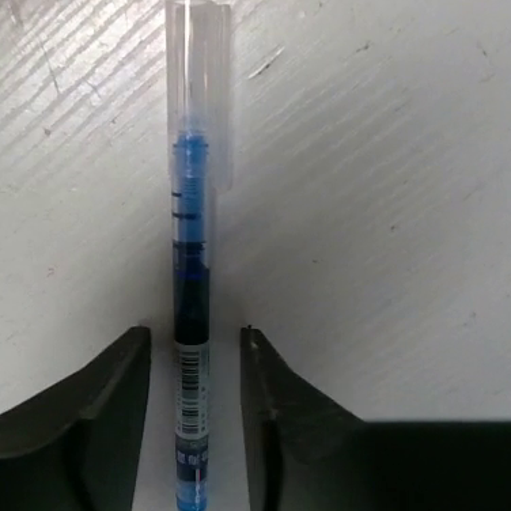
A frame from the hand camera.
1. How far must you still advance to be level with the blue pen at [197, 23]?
4.6 cm forward.
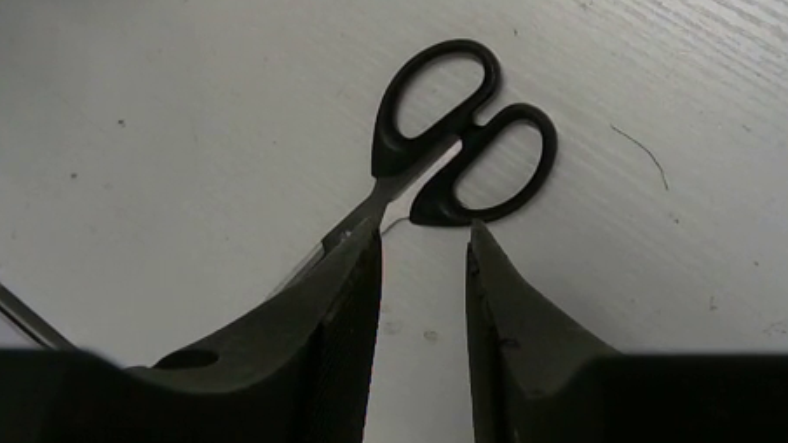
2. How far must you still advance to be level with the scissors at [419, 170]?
7.1 cm forward.
